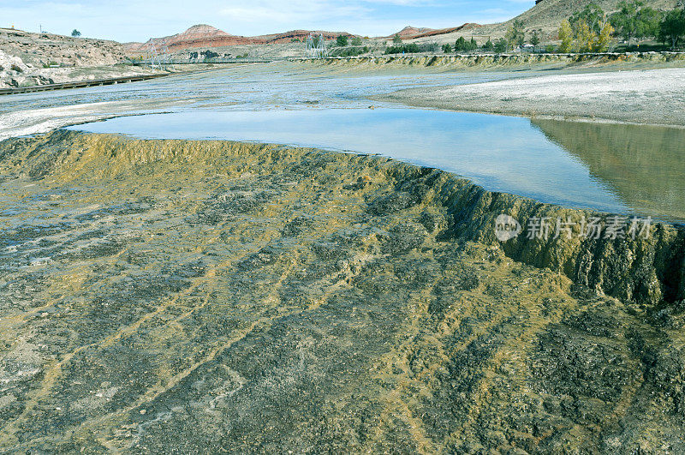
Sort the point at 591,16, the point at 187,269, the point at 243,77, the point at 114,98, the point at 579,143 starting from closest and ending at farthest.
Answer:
1. the point at 187,269
2. the point at 579,143
3. the point at 114,98
4. the point at 243,77
5. the point at 591,16

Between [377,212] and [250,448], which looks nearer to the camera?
[250,448]

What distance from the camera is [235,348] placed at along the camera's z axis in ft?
14.5

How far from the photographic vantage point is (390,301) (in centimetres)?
502

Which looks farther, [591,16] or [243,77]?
[591,16]

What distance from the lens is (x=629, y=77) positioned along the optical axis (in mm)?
19672

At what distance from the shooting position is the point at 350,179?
7902 mm

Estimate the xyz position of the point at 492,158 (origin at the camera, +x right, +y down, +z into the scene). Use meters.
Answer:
(2.32, -1.07, 7.68)

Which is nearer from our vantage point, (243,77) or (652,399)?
(652,399)

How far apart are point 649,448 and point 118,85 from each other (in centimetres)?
4464

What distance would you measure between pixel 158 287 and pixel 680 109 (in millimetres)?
11451

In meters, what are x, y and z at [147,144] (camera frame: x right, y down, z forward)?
(-4.14, -1.76, 10.54)

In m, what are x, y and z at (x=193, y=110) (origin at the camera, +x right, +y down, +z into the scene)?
(-5.13, -4.02, 17.16)

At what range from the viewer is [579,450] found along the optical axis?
3254 millimetres

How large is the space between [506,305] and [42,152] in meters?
10.9

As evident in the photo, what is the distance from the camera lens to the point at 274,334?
15.0 ft

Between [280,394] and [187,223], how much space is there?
4016mm

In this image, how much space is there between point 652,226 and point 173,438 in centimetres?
457

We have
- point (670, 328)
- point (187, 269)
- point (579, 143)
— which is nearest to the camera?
point (670, 328)

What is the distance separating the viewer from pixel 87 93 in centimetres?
3003

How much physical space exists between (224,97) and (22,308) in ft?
63.3

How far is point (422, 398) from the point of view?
3.76 meters

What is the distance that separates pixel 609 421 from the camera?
11.3 ft
